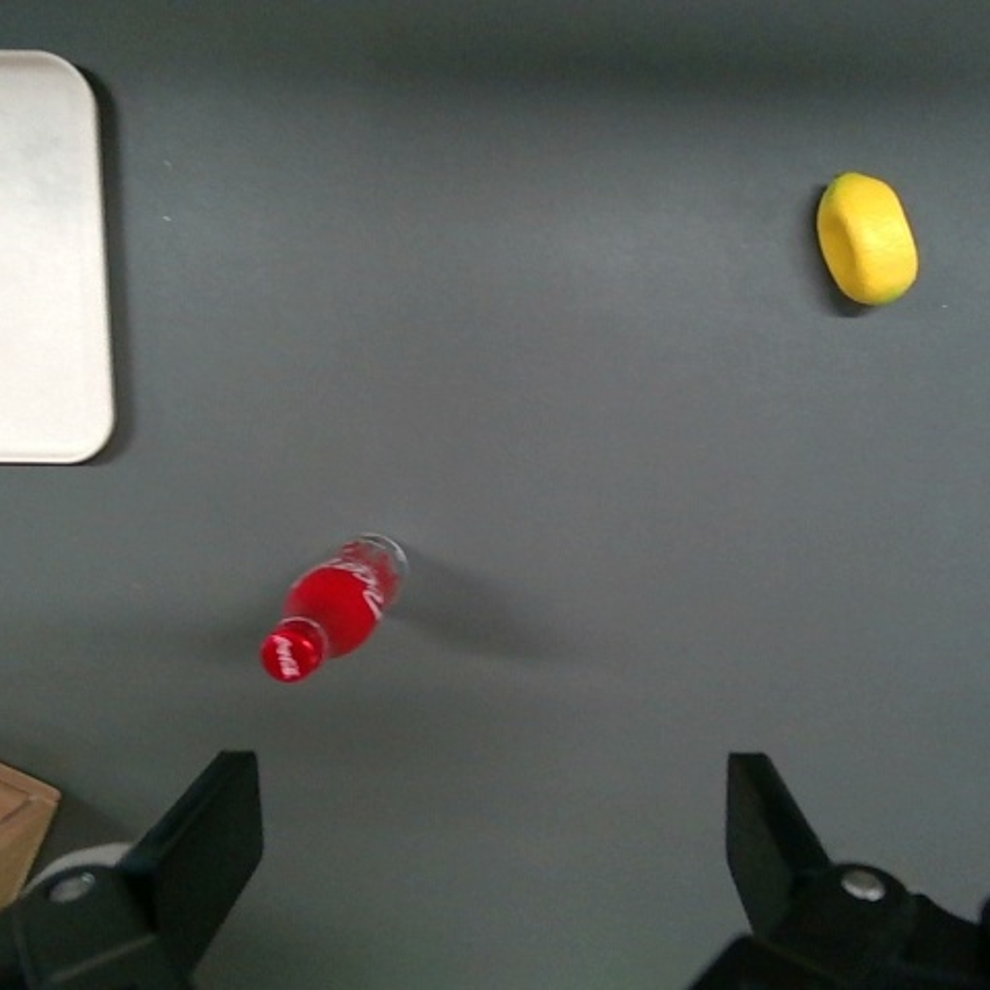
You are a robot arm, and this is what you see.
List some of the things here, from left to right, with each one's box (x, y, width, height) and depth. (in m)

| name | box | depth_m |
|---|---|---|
| red soda bottle | [260, 534, 148, 149] | 0.437 |
| yellow lemon | [817, 173, 101, 132] | 0.491 |

